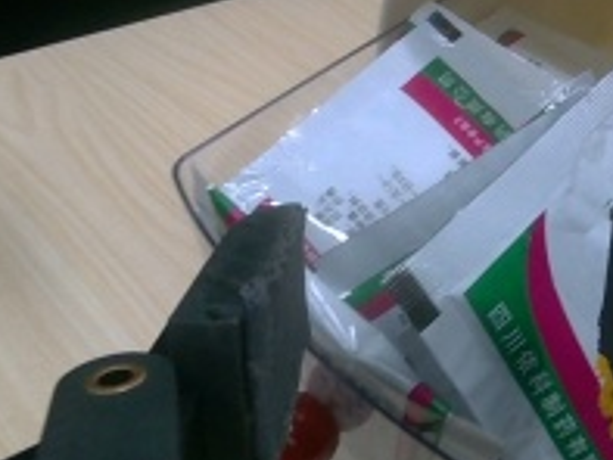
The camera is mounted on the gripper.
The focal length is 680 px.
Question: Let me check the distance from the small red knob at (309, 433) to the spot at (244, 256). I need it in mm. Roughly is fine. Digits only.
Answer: 71

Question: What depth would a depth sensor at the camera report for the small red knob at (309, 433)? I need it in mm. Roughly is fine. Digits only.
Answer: 143

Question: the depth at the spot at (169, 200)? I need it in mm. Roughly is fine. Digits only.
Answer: 366

